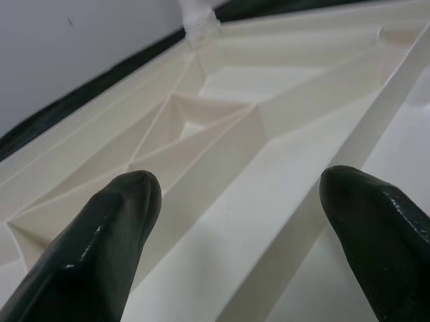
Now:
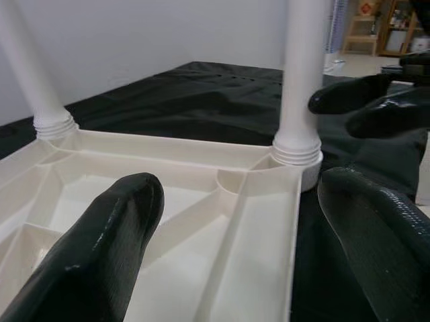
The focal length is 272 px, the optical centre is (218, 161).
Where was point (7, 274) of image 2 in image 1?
[150, 137]
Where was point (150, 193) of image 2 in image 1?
on the gripper
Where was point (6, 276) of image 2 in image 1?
[150, 138]
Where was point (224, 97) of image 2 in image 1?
out of view
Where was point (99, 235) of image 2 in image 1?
on the gripper
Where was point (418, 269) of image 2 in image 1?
on the gripper
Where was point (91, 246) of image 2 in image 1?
on the gripper
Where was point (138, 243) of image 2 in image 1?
on the gripper
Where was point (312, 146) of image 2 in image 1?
out of view
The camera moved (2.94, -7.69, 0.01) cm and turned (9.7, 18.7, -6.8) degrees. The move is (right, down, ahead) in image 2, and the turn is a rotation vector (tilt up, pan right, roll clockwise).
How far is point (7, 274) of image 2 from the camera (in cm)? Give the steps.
Match in image 1: (150, 137)
Lens distortion: small
Corrected for the turn = (150, 137) rotated by (-9.7, -18.7, 6.8) degrees = (45, 168)
Parallax in y = 168 - 274 = -106 px
Pixels from centre = 168 - 161 = 7 px
Depth = (focal length * move down - pixels from centre * move ahead) / parallax = (272 * (-7.69) - 7 * 0.01) / (-106) = (-2091.68 - 0.07) / (-106) = -2091.75 / (-106) = 19.7 cm
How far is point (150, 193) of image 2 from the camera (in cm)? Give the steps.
Match in image 1: it moves with the camera, so can't triangulate
Estimated depth ≈ 9.2 cm
